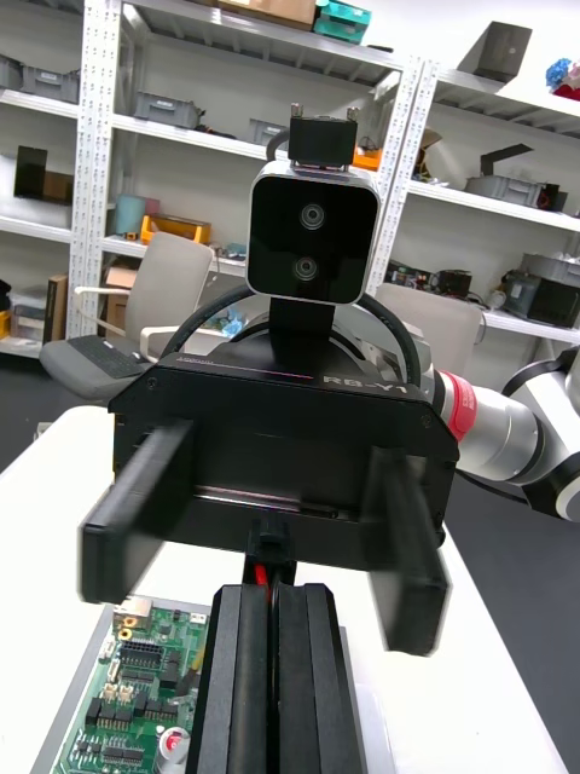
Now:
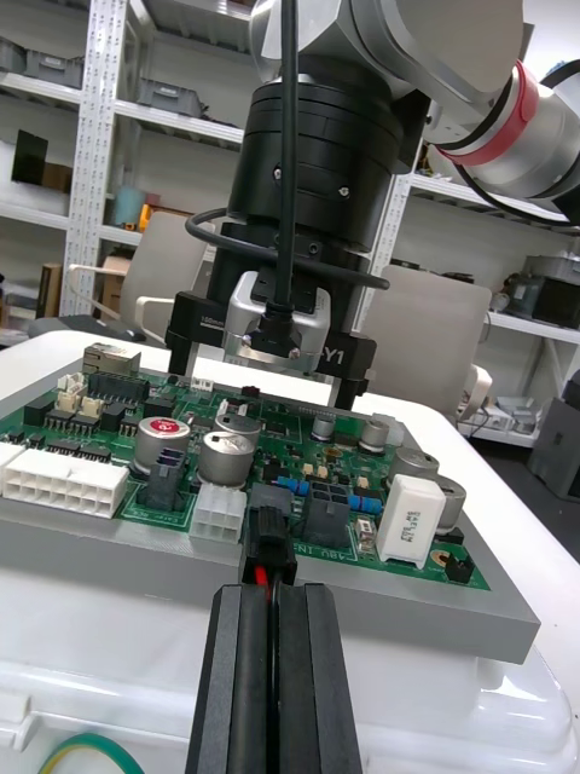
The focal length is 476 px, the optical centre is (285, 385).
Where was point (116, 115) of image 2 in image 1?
[114, 129]
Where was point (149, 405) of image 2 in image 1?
[162, 682]
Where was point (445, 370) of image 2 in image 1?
hidden
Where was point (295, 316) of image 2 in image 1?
hidden
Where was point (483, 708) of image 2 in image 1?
out of view
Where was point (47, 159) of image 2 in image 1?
[47, 168]
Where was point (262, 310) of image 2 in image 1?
hidden
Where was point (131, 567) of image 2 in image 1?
out of view
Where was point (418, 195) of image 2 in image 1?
[417, 195]
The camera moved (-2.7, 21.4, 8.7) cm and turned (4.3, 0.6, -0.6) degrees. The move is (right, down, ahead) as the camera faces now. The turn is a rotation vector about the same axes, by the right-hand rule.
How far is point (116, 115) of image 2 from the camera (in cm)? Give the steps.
In image 1: (114, 129)
Lens distortion: small
With the camera's turn undone = (114, 129) rotated by (-4.3, -0.6, 0.6) degrees = (117, 171)
Parallax in y = 171 - 115 = 56 px
Pixels from centre = 171 - 385 = -214 px
Depth = (focal length * move down - pixels from centre * move ahead) / parallax = (476 * 21.4 - (-214) * 8.7) / 56 = (10186.4 - (-1861.8)) / 56 = 12048.2 / 56 = 215.1 cm
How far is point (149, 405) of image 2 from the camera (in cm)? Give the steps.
In image 1: (162, 682)
Lens distortion: small
With the camera's turn undone = (162, 682) rotated by (-4.3, -0.6, 0.6) degrees = (147, 734)
Parallax in y = 734 - 405 = 329 px
Pixels from centre = 734 - 385 = 349 px
Depth = (focal length * move down - pixels from centre * move ahead) / parallax = (476 * 21.4 - 349 * 8.7) / 329 = (10186.4 - 3036.3) / 329 = 7150.1 / 329 = 21.7 cm
